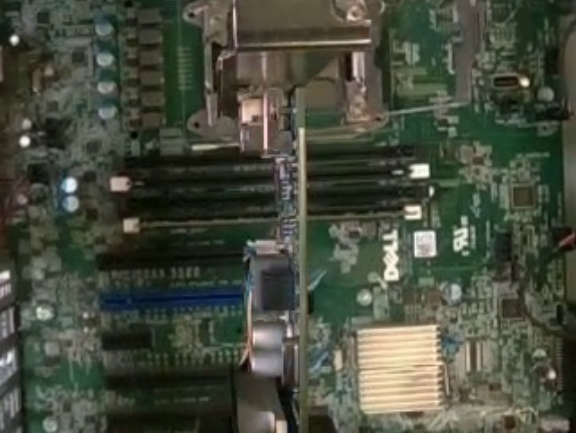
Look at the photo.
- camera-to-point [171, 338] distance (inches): 14.1
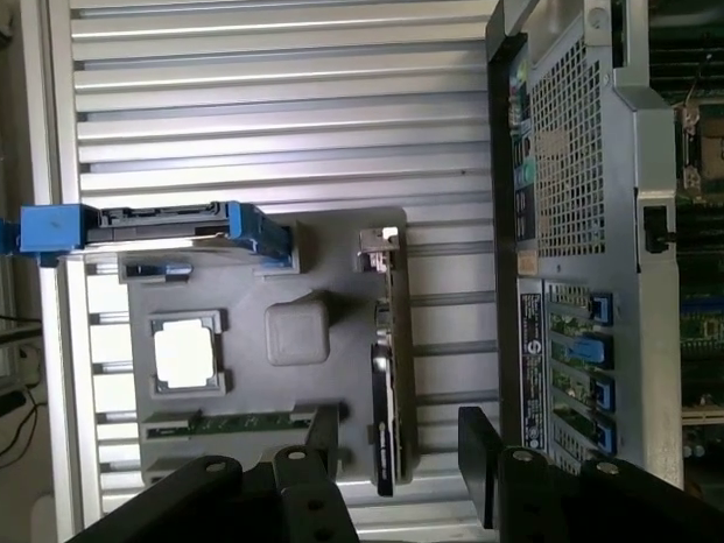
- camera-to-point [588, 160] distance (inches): 9.1
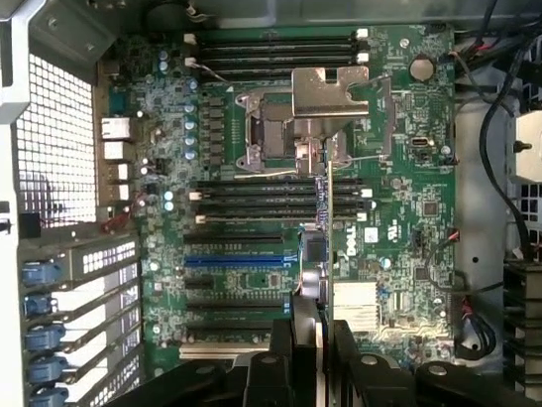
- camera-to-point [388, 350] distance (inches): 13.5
